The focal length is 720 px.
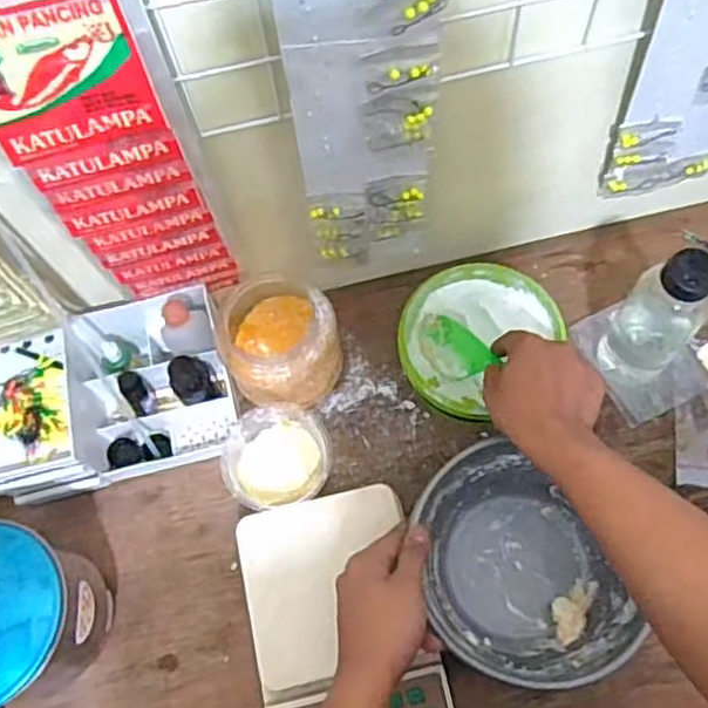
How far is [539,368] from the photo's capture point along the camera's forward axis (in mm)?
565

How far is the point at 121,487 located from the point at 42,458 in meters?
0.089

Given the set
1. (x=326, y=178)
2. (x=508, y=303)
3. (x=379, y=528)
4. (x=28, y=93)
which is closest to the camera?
(x=28, y=93)

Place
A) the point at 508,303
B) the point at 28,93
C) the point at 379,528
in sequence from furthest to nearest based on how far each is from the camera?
the point at 508,303
the point at 379,528
the point at 28,93

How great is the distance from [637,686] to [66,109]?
62.2cm

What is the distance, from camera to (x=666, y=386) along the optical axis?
727mm

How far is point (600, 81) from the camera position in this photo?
600 millimetres

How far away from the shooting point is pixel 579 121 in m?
0.641

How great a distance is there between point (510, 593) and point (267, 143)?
17.75 inches

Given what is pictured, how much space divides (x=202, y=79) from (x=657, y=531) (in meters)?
0.406

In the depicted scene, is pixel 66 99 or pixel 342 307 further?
pixel 342 307

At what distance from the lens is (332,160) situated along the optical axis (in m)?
0.549

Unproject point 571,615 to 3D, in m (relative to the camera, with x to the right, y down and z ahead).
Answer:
(0.192, 0.231, 0.643)

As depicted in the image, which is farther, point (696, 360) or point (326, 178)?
point (696, 360)

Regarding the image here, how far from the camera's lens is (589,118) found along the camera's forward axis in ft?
2.101

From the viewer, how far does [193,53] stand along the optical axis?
465mm

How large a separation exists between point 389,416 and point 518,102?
321 mm

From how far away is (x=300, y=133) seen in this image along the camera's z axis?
0.521 metres

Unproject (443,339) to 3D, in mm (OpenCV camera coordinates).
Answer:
(90, -15, 729)

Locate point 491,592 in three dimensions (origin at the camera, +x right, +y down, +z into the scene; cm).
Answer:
(12.6, 21.9, 66.7)

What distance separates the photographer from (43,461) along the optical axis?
0.655 m

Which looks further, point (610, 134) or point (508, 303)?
point (508, 303)

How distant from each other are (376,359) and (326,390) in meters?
0.065
